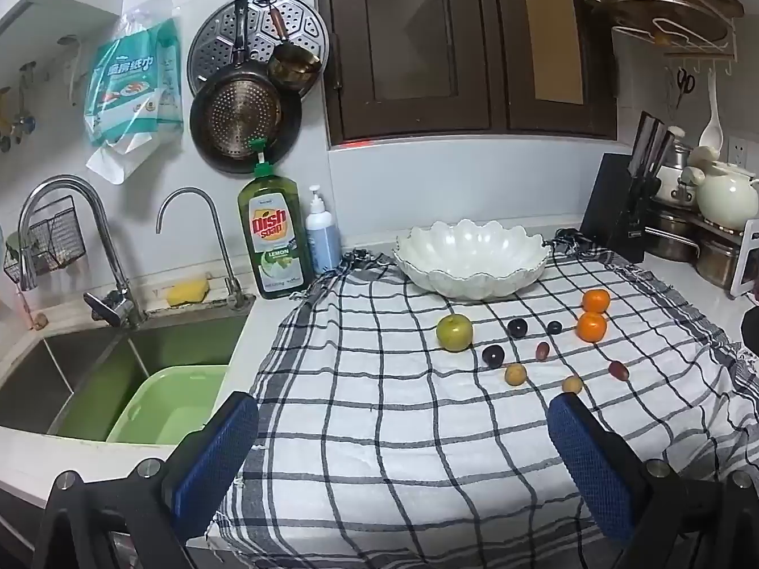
Seen from the camera, which is farther off, the green basin or the green apple? Answer in JSON. -> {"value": "green basin"}
What's the camera's distance to the white scalloped bowl (millimetres)? Answer in JSON. -> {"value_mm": 694}
I'm trying to figure out if the checked cloth or the pump bottle is closer to the camera. Which? Answer in JSON. -> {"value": "checked cloth"}
Work out how far the sink is from the camera's viewpoint. [millimetres] Answer in JSON. -> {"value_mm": 505}
Would you mind estimating how wide the green apple is (millimetres)? Answer in JSON. -> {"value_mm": 49}
